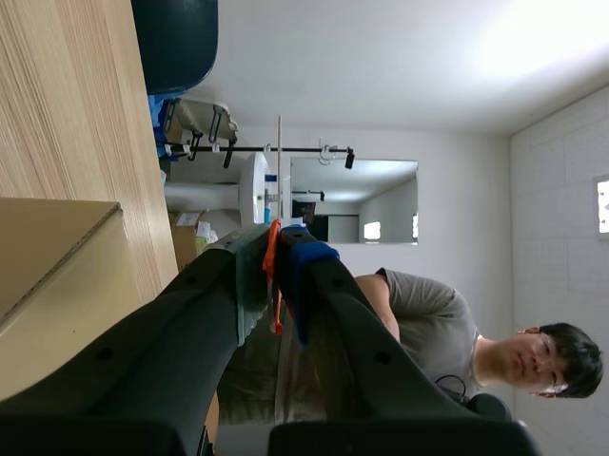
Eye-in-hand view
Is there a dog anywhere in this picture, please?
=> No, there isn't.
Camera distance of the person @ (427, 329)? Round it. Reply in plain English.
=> Maybe 0.9m.
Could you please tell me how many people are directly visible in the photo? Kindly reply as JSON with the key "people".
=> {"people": 1}
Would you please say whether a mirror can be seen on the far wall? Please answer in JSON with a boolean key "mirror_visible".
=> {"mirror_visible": true}
